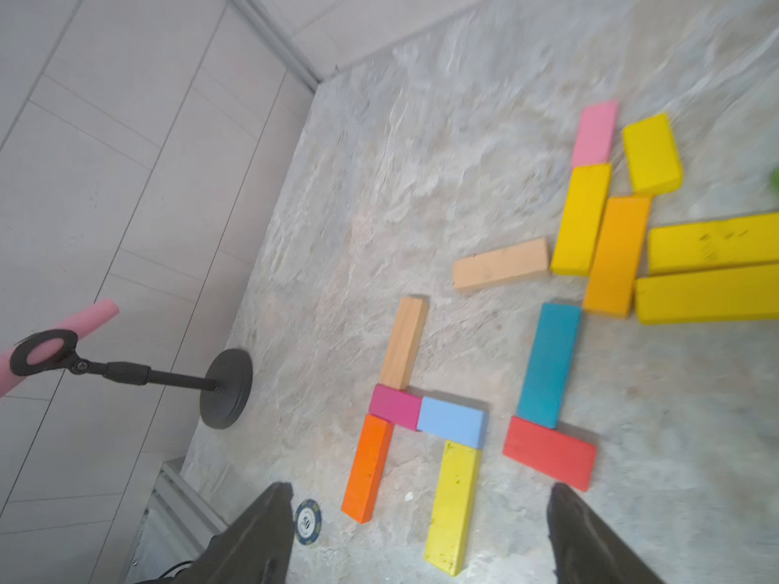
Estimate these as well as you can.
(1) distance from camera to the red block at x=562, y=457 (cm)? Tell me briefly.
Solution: The red block at x=562, y=457 sits 23.3 cm from the camera.
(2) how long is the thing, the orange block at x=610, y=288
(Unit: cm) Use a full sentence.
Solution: Along its longest axis, the orange block at x=610, y=288 measures 9.0 cm.
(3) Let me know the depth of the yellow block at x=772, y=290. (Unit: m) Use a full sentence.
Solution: From where the picture was taken, the yellow block at x=772, y=290 is about 0.199 m away.
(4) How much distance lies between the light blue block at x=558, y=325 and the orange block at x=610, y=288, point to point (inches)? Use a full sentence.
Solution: The estimated distance from the orange block at x=610, y=288 to the light blue block at x=558, y=325 is 1.8 in.
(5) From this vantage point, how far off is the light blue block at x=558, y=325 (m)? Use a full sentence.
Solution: The z-distance from the camera to the light blue block at x=558, y=325 is 0.260 m.
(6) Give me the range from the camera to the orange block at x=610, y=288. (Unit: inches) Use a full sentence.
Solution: In this image, the depth of the orange block at x=610, y=288 is roughly 9.7 in.
